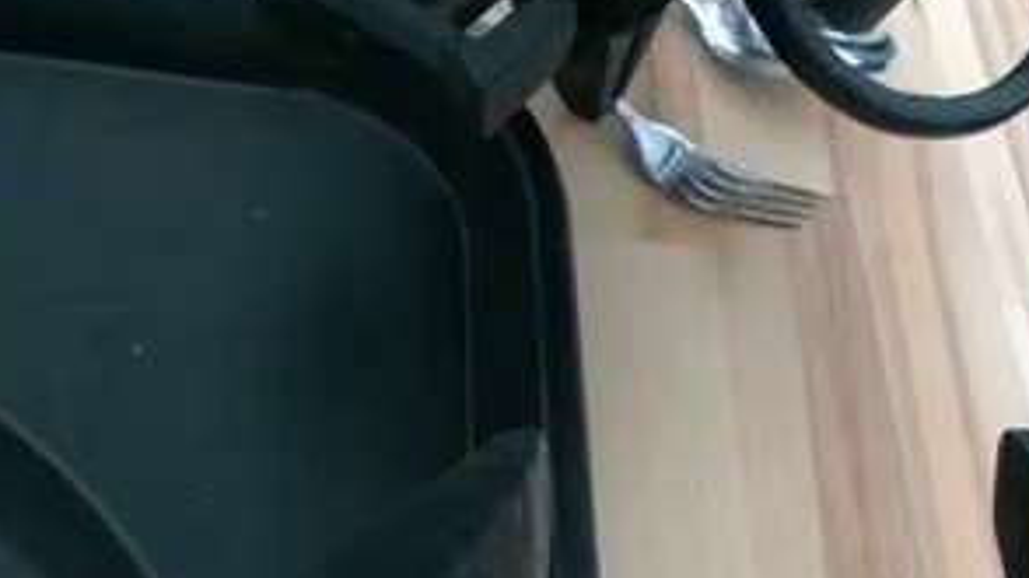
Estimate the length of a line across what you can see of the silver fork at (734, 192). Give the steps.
Real span ≈ 5.5 cm
Edges: (631, 143), (802, 224)
Span in the image = √((802 - 631)² + (224 - 143)²) = 189 px
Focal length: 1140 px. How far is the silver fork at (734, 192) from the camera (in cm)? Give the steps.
Depth = focal length · real span / span in the image = 1140 · 5.5 / 189 = 33.2 cm
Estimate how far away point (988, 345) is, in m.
0.333
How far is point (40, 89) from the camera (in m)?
0.272
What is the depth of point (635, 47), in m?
0.313
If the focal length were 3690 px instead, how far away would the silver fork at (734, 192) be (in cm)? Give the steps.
Depth = focal length · real span / span in the image = 3690 · 5.5 / 189 = 107.4 cm
